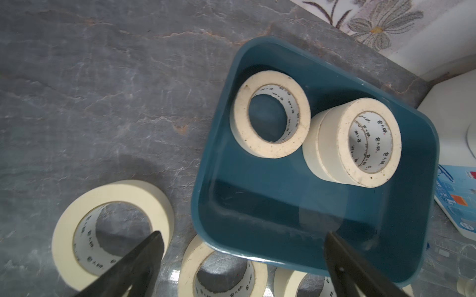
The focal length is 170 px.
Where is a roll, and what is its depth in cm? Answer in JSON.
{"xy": [270, 83], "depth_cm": 23.1}
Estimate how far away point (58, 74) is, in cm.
21.5
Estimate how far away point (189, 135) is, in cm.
24.7
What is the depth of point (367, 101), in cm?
22.4
